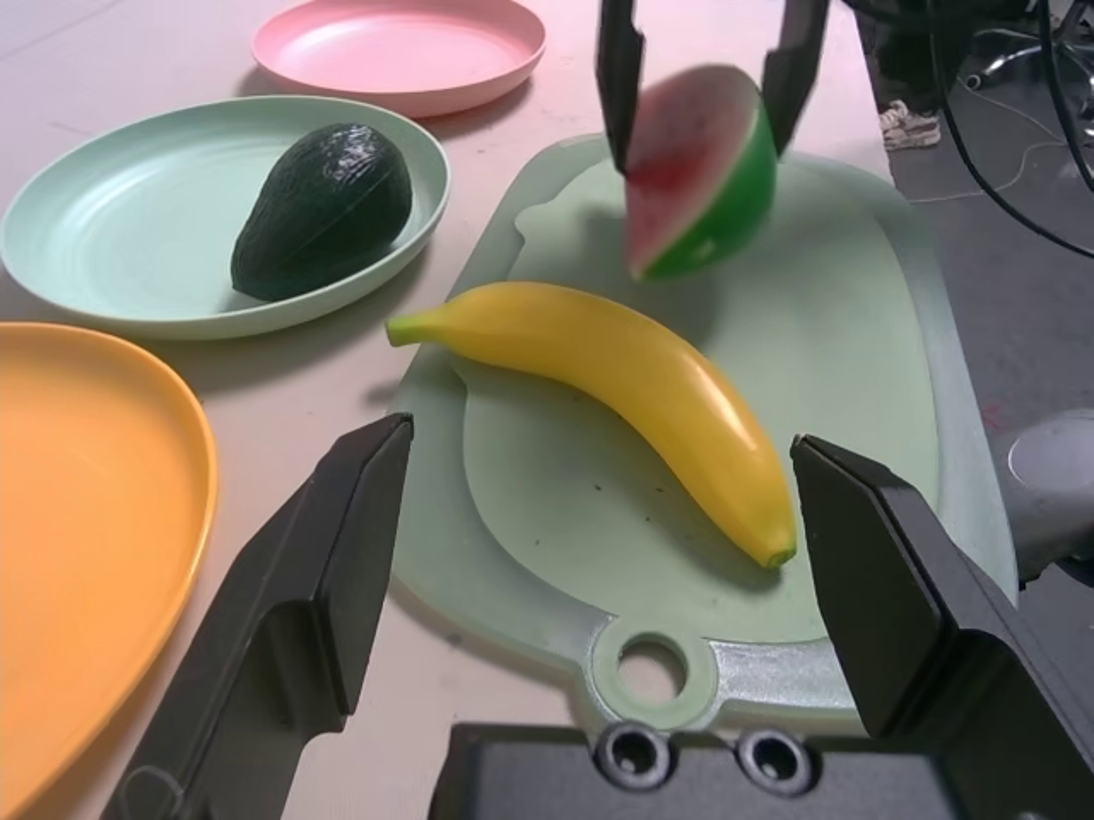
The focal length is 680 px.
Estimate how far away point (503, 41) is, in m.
0.519
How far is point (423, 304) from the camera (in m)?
0.309
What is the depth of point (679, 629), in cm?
20.0
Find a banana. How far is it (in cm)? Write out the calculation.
Pixel: (571, 337)
Opposite edges: (461, 295), (787, 490)
Size in pixels = √((787 − 461)² + (490 − 295)²) = 380 px
Real size ≈ 14.0 cm
Distance = focal length × real size ÷ size in pixels = 680 × 14.0 ÷ 380 = 25.1 cm
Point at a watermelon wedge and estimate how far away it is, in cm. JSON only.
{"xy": [701, 154], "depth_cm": 26.5}
